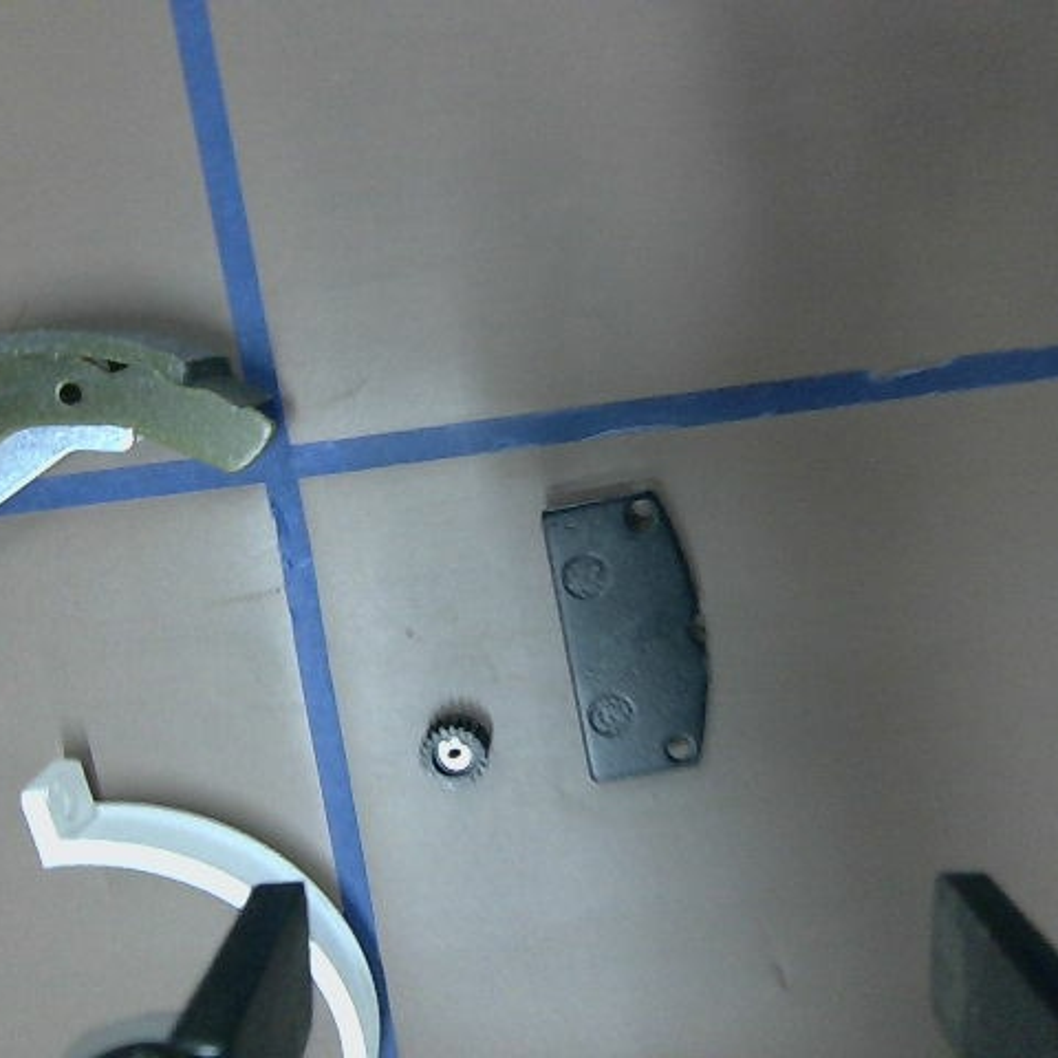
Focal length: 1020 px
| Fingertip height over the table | 0.19 m |
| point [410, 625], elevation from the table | 0.00 m |
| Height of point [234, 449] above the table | 0.02 m |
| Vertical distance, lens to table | 0.33 m |
